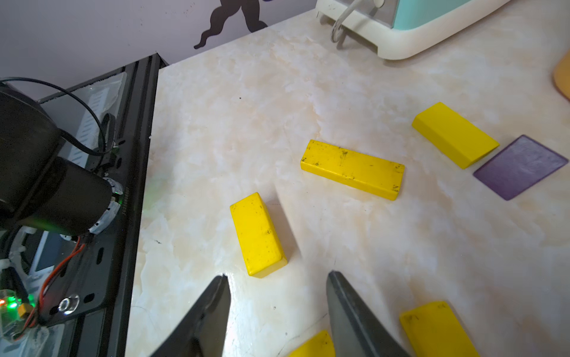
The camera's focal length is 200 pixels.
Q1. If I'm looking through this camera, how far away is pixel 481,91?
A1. around 8.4in

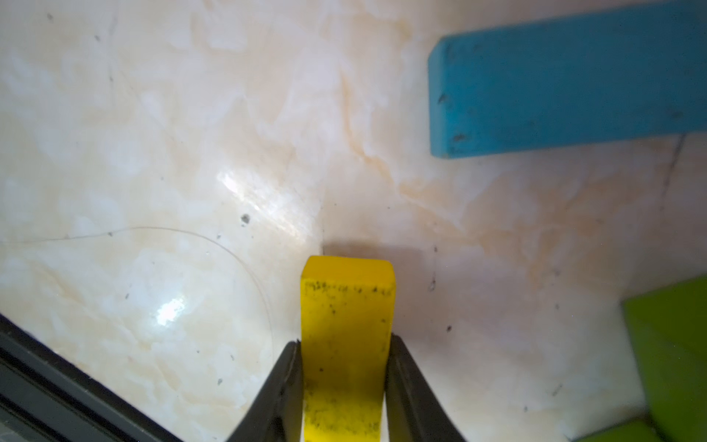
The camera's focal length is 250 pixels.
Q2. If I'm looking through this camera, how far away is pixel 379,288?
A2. around 3.0in

